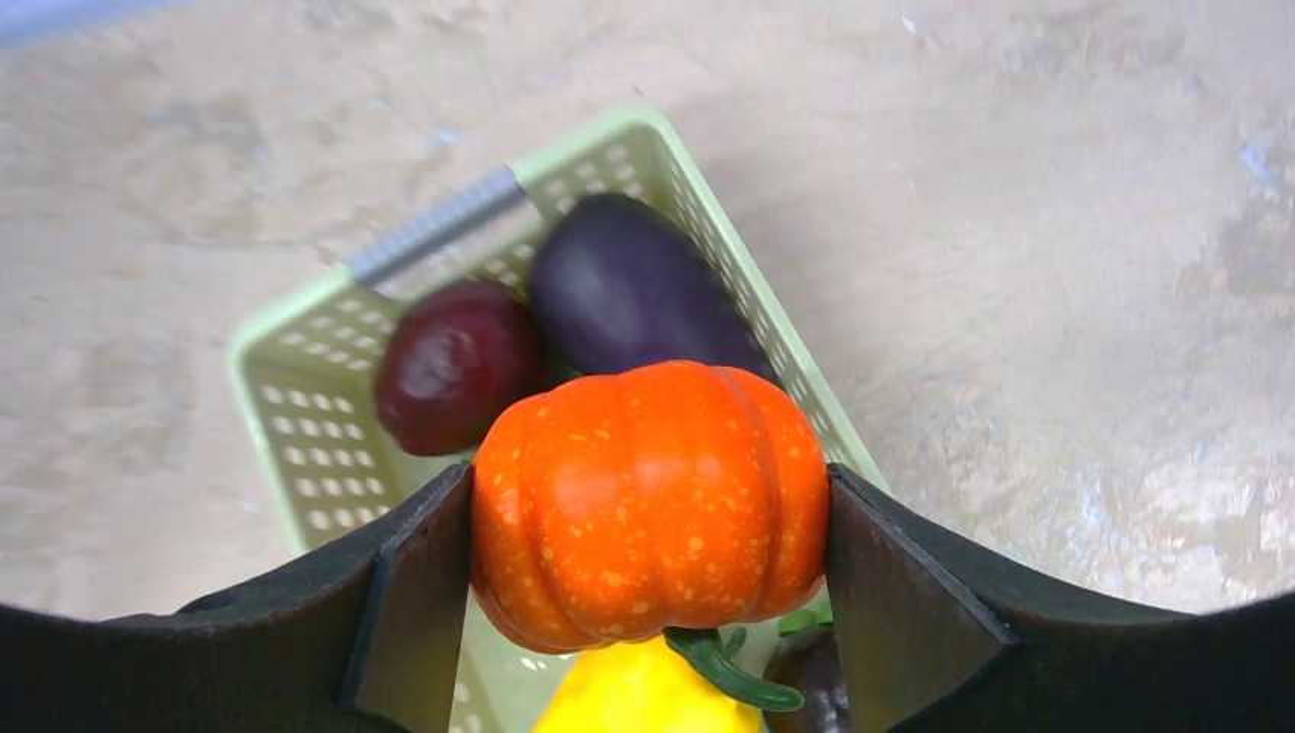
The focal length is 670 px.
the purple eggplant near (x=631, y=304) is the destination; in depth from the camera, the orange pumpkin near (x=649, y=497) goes farther
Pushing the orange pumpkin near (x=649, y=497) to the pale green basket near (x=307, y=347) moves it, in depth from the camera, farther
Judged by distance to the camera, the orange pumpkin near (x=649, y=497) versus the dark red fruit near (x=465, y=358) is closer.
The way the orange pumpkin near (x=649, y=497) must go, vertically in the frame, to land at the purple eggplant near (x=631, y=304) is up.
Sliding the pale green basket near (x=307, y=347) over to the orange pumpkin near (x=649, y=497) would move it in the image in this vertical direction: down.
